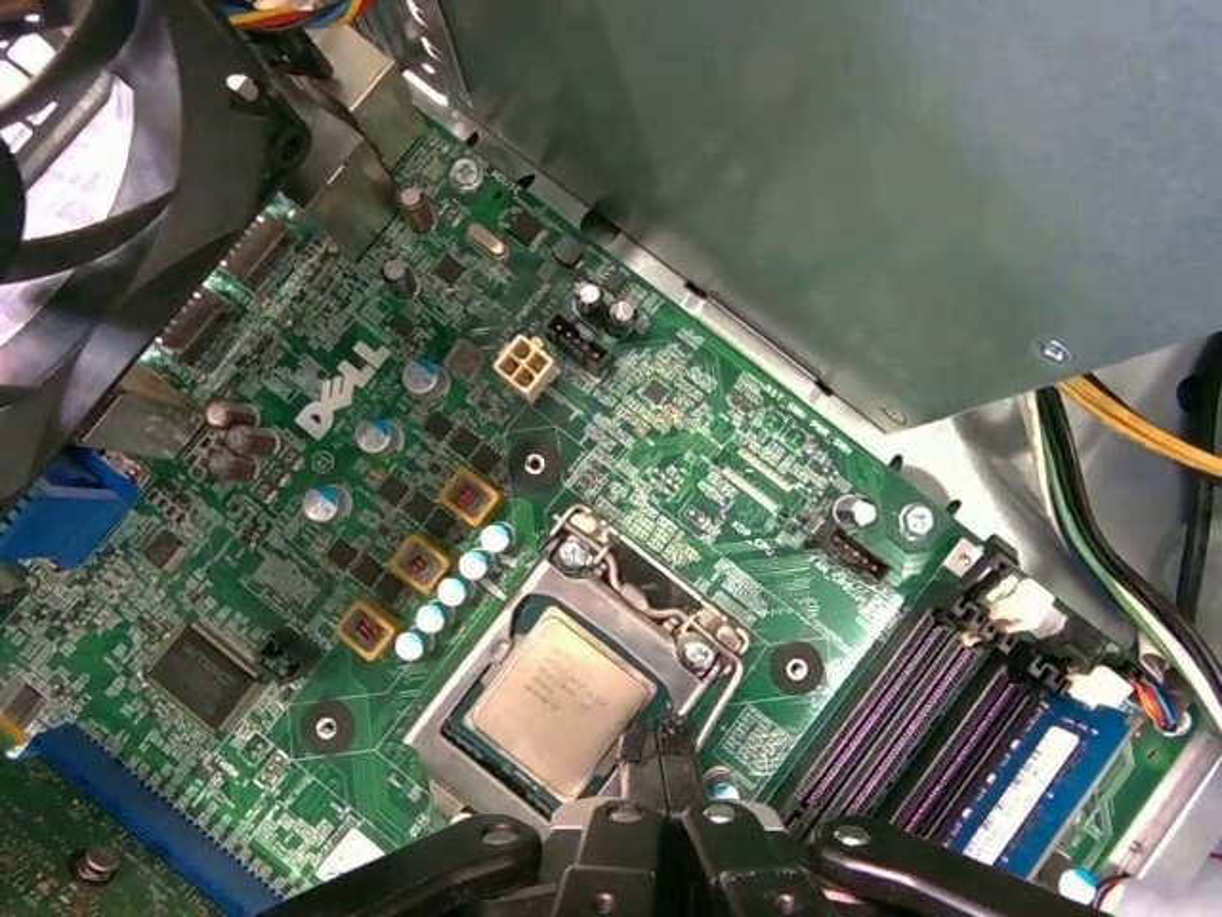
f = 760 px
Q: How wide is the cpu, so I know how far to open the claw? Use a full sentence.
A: The real-world width of the cpu is close to 30 millimetres.
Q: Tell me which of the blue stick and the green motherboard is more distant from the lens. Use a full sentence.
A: In terms of distance to the camera, between the blue stick and the green motherboard the larger belongs to the green motherboard.
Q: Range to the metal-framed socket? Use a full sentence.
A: In this image, the depth of the metal-framed socket is roughly 170 millimetres.
